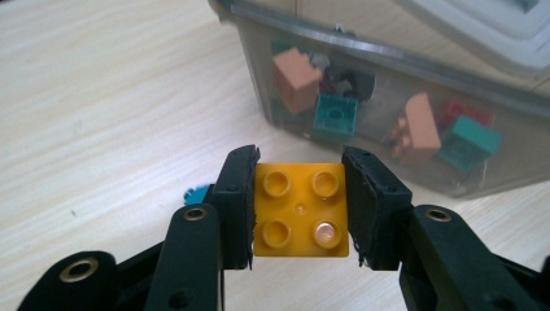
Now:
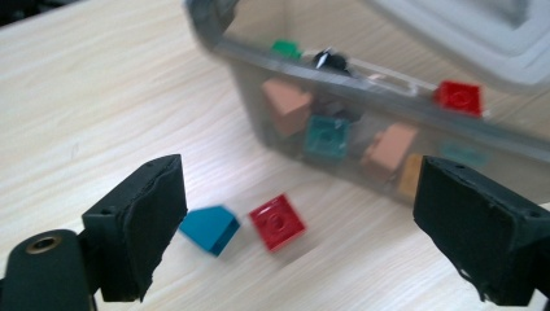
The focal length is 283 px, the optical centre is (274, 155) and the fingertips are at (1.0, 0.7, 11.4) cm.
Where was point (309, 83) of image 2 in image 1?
[328, 46]
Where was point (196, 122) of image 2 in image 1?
[202, 101]
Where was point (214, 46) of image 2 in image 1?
[230, 7]
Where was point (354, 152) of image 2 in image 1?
[361, 132]
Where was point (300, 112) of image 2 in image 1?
[312, 86]
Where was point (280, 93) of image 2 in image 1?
[292, 66]
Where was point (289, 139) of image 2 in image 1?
[299, 116]
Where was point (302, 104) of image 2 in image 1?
[314, 78]
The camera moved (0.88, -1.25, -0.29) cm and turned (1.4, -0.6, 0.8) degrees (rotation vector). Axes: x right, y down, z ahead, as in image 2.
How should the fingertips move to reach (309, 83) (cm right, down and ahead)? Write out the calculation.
Match in image 1: (328, 46)
Lens distortion: small
Corrected for the turn = (328, 46) rotated by (-1.4, 0.6, -0.8) degrees = (329, 53)
Parallax in y = 53 - 83 = -30 px
Pixels from centre = 53 - 155 = -102 px
Depth = (focal length * move down - pixels from centre * move ahead) / parallax = (283 * (-1.25) - (-102) * (-0.29)) / (-30) = (-353.75 - 29.58) / (-30) = -383.33 / (-30) = 12.8 cm
Right of the camera = (x - centre x) * depth / focal length = (309 - 274) * 12.8 / 283 = 1.6 cm
Down from the camera = (y - centre y) * depth / focal length = (83 - 155) * 12.8 / 283 = -3.3 cm
From the fingertips = (right, down, depth) - fingertips = (1.6, -3.3, 12.8) - (1.0, 0.7, 11.4) = (0.6, -4.0, 1.4) cm
Between the fingers? no
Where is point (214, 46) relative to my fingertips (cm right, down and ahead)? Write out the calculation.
Match in image 1: (230, 7)
Lens distortion: small
Corrected for the turn = (230, 7) rotated by (-1.4, 0.6, -0.8) degrees = (232, 17)
Parallax in y = 17 - 46 = -29 px
Pixels from centre = 17 - 155 = -138 px
Depth = (focal length * move down - pixels from centre * move ahead) / parallax = (283 * (-1.25) - (-138) * (-0.29)) / (-29) = (-353.75 - 40.02) / (-29) = -393.77 / (-29) = 13.6 cm
Right of the camera = (x - centre x) * depth / focal length = (214 - 274) * 13.6 / 283 = -2.9 cm
Down from the camera = (y - centre y) * depth / focal length = (46 - 155) * 13.6 / 283 = -5.2 cm
From the fingertips = (right, down, depth) - fingertips = (-2.9, -5.2, 13.6) - (1.0, 0.7, 11.4) = (-3.9, -5.9, 2.2) cm
Between the fingers? no
